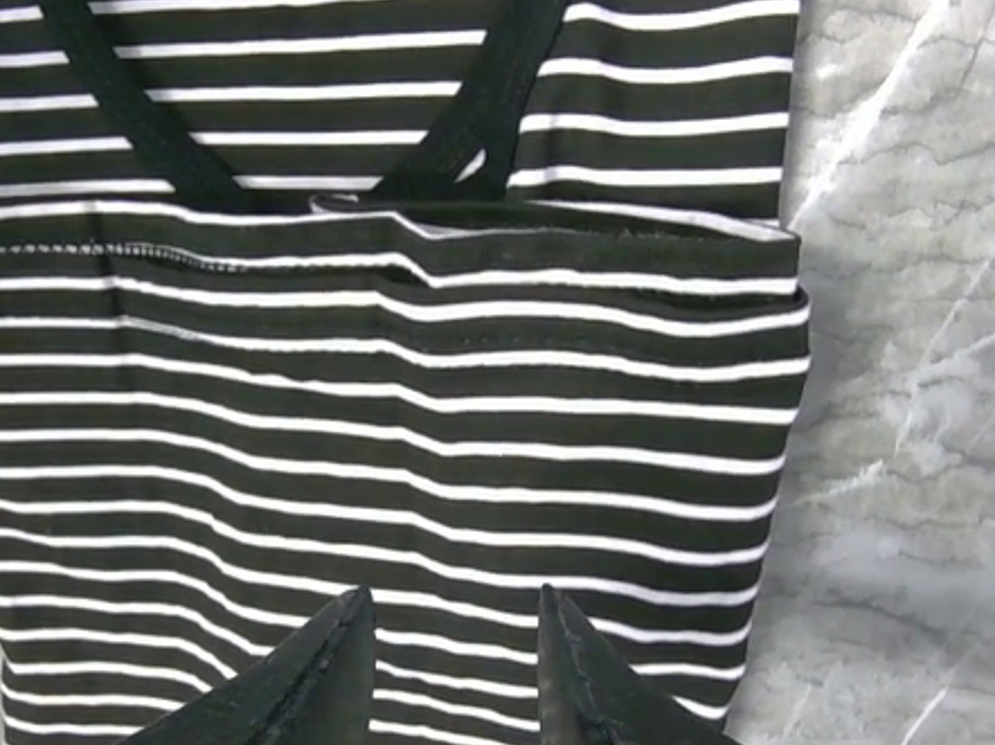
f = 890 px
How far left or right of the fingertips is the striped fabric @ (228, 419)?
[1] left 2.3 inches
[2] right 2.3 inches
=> [1] left 2.3 inches
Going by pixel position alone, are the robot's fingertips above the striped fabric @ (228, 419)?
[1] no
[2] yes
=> [1] no
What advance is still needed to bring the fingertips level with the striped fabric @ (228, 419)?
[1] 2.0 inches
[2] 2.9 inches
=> [2] 2.9 inches
